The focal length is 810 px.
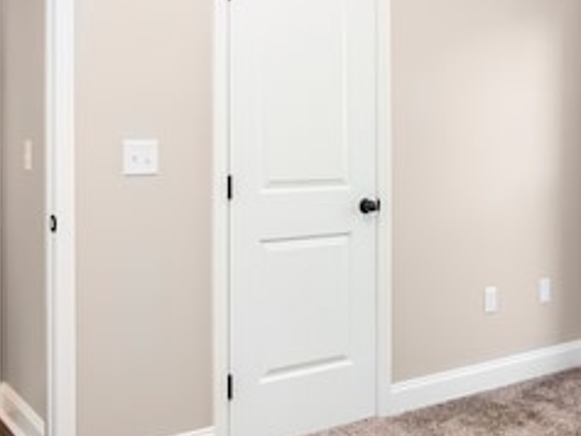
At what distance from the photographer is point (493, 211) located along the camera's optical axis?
12.4 feet

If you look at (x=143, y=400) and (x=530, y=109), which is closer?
(x=143, y=400)

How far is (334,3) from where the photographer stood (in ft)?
10.6

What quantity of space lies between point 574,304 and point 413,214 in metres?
1.21

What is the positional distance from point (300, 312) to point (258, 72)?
3.16 ft

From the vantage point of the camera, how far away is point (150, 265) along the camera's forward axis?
2.89 meters

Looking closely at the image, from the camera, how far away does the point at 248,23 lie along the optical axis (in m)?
3.03

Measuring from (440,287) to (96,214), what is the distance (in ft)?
5.29

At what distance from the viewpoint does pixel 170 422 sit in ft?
9.76

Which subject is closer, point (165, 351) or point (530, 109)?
point (165, 351)

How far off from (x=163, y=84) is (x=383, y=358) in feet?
4.89

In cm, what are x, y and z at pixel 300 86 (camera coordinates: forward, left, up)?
(318, -5, 53)

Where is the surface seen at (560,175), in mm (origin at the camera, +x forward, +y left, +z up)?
(3995, -1383, 221)

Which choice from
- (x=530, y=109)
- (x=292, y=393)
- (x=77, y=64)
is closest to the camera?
(x=77, y=64)

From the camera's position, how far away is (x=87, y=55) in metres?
2.71

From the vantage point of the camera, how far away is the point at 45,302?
294 cm

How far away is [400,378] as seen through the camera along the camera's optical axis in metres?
3.53

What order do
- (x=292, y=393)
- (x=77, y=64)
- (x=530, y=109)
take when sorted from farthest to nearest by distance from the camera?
(x=530, y=109), (x=292, y=393), (x=77, y=64)

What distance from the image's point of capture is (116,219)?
2808 mm

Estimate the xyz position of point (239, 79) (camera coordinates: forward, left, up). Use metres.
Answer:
(3.02, 0.19, 0.52)

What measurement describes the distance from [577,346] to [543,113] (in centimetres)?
124

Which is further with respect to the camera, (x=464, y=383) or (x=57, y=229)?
(x=464, y=383)

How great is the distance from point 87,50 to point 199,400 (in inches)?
51.4
